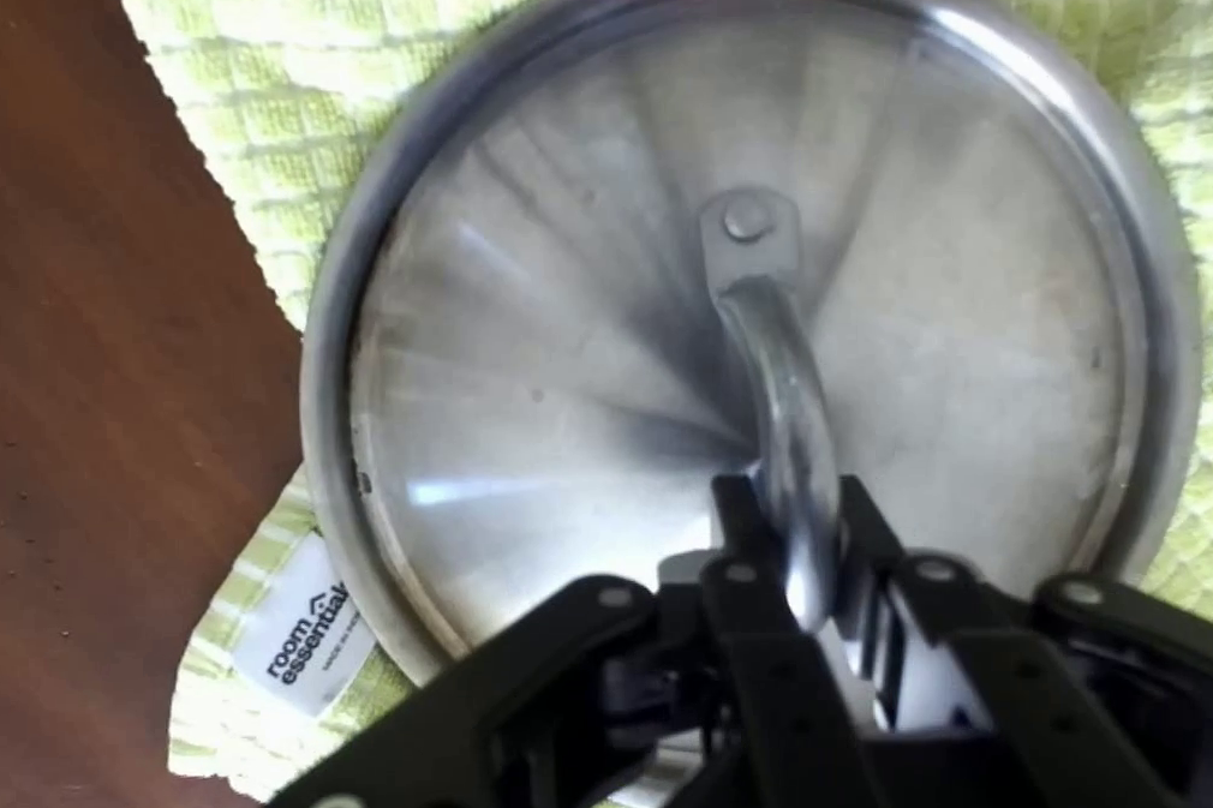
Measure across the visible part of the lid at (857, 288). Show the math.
True span ≈ 18.3 cm
Endpoints: (307, 366), (1182, 242)
Span in the image = √((1182 − 307)² + (366 − 242)²) = 884 px
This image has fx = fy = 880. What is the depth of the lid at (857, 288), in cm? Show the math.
Distance = focal length × true span ÷ span in the image = 880 × 18.3 ÷ 884 = 18.2 cm
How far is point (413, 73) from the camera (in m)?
0.170
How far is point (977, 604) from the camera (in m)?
0.119
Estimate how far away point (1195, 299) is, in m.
0.184
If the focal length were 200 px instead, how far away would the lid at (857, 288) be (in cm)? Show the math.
Distance = focal length × true span ÷ span in the image = 200 × 18.3 ÷ 884 = 4.1 cm
